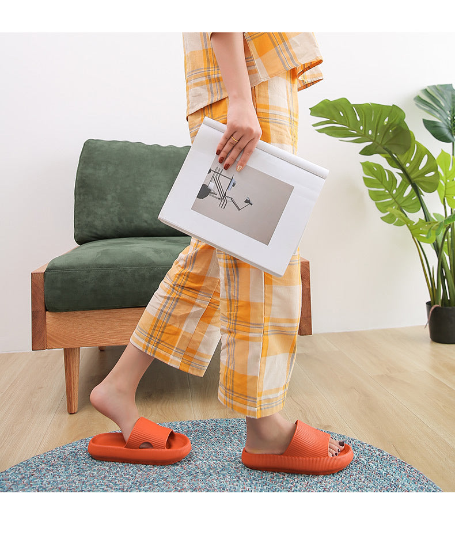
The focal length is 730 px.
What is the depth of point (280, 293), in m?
1.594
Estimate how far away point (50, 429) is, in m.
2.058
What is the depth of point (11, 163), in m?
2.974
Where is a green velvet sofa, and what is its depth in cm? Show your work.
Location: (114, 254)
Endpoints: (68, 410), (160, 145)
Apparent span = √((160 − 68)² + (410 − 145)²) = 281 px
True span ≈ 86.1 cm
Distance = focal length × true span ÷ apparent span = 730 × 86.1 ÷ 281 = 223.7 cm
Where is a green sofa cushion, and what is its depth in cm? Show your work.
Location: (110, 273)
Endpoints: (44, 292), (188, 244)
Apparent span = √((188 − 44)² + (292 − 244)²) = 152 px
True span ≈ 45.5 cm
Distance = focal length × true span ÷ apparent span = 730 × 45.5 ÷ 152 = 218.5 cm
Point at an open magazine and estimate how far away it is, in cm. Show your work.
Location: (244, 201)
Endpoints: (175, 181), (308, 218)
Apparent span = √((308 − 175)² + (218 − 181)²) = 138 px
True span ≈ 28.9 cm
Distance = focal length × true span ÷ apparent span = 730 × 28.9 ÷ 138 = 152.9 cm
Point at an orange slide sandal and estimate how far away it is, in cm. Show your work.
Location: (296, 451)
Endpoints: (242, 459), (351, 450)
Apparent span = √((351 − 242)² + (459 − 450)²) = 109 px
True span ≈ 25.5 cm
Distance = focal length × true span ÷ apparent span = 730 × 25.5 ÷ 109 = 170.8 cm
